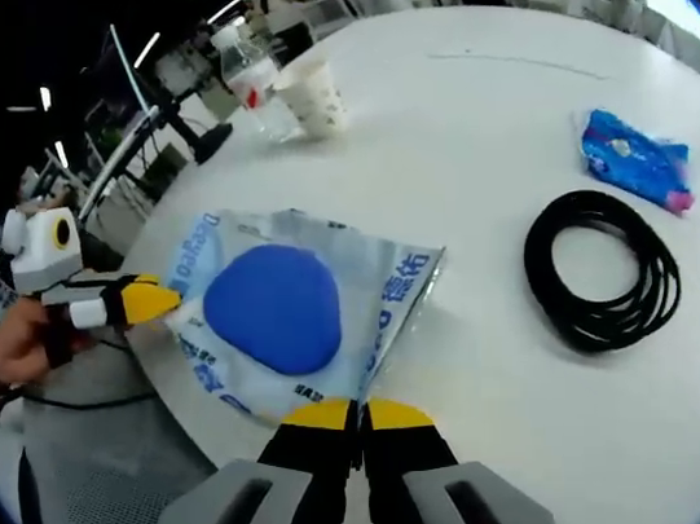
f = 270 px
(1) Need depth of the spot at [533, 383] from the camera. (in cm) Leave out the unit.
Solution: 11.0
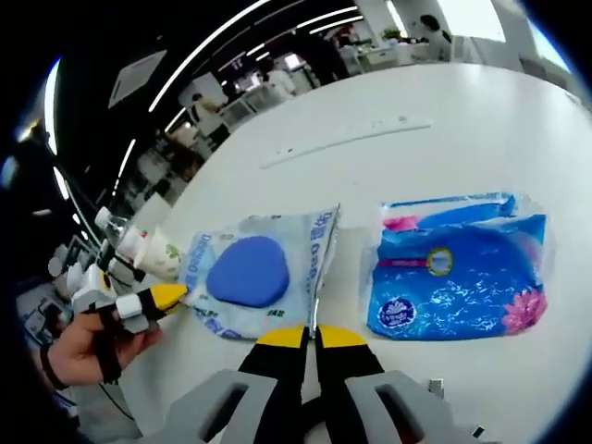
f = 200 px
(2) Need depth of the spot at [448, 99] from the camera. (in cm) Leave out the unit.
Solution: 22.2
